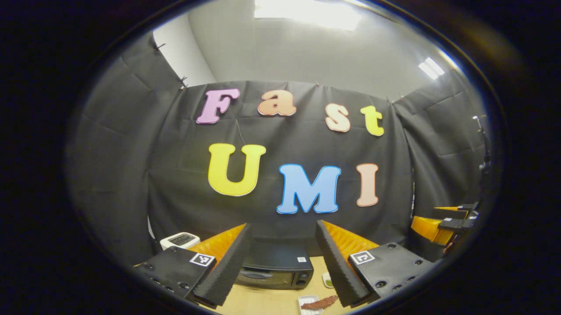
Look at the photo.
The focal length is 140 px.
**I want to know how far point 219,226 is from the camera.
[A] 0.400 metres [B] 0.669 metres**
[B] 0.669 metres

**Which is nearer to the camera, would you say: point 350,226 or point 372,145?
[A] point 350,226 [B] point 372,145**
[A] point 350,226

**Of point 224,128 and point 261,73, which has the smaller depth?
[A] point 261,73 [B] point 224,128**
[B] point 224,128

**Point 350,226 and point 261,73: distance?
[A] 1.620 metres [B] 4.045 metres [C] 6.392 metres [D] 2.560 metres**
[D] 2.560 metres

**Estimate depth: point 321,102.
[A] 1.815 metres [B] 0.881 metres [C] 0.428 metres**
[B] 0.881 metres

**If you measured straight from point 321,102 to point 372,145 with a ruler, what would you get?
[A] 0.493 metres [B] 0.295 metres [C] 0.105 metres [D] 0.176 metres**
[A] 0.493 metres

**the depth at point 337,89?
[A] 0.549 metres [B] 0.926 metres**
[B] 0.926 metres

